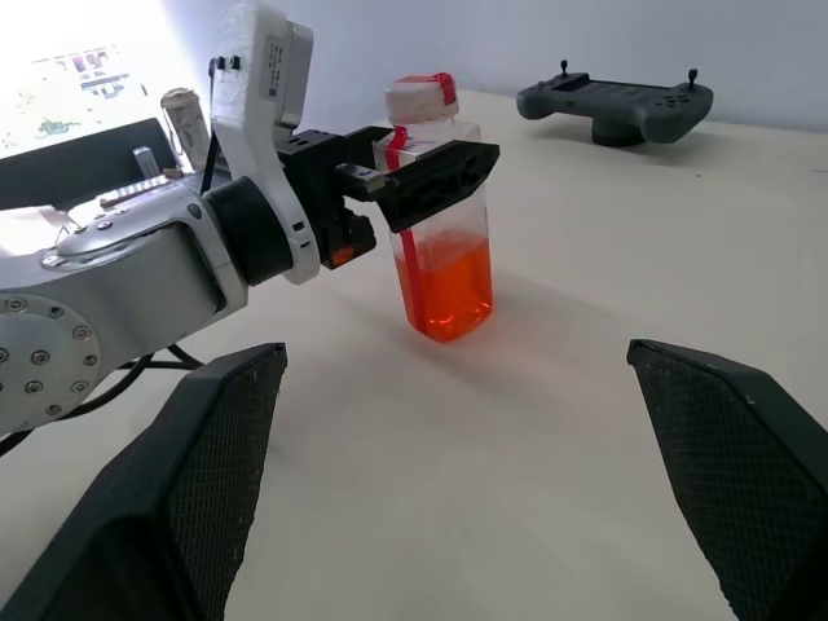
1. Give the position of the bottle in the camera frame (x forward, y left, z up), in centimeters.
(29.6, -2.0, 3.3)
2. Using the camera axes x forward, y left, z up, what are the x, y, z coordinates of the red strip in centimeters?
(25.8, 0.6, 8.3)
